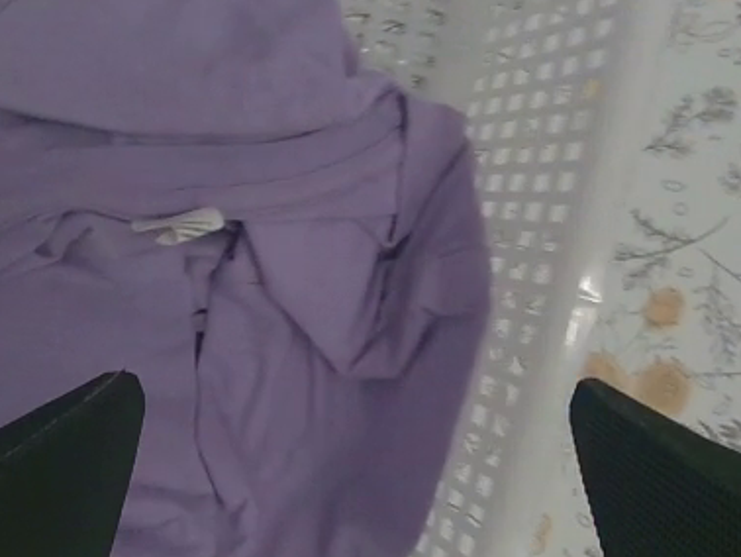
jaw tip to the cloth at (x=151, y=65) distance (mm) = 164
